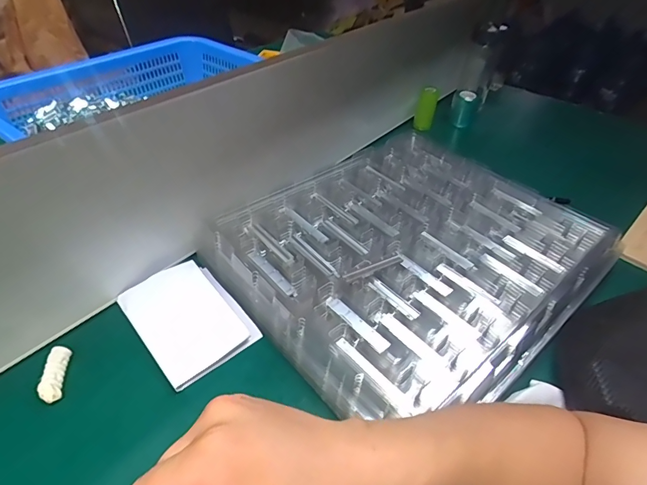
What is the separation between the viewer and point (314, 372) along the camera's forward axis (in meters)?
0.43

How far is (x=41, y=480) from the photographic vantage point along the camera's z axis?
1.186 feet

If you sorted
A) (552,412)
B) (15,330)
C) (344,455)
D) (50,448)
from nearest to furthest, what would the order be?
(344,455) → (552,412) → (50,448) → (15,330)

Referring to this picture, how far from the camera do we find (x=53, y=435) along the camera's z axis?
391mm

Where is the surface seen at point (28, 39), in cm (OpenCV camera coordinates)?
(-140.9, -96.8, 198.2)

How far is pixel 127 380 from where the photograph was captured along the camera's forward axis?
1.426 feet

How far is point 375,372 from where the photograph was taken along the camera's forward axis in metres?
0.42

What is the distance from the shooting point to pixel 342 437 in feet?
0.71

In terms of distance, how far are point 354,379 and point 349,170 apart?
0.37 meters

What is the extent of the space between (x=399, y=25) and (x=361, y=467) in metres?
1.04

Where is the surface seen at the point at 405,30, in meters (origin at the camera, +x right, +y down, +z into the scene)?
(0.201, -0.519, 1.014)

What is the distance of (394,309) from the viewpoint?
1.533 feet

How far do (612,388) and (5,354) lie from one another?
0.63 metres

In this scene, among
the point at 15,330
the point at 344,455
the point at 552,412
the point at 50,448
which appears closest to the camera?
the point at 344,455

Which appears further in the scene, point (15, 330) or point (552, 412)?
point (15, 330)

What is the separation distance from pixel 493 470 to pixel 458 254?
309mm

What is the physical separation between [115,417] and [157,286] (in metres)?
0.17

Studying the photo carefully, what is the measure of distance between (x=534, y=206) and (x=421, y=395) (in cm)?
37.2

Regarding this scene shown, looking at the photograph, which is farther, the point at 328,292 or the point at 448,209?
the point at 448,209

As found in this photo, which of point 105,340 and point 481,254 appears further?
point 481,254

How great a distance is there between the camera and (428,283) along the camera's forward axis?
50.1 cm

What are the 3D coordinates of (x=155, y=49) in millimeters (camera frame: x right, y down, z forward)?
(-346, -399, 857)

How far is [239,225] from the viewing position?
568mm
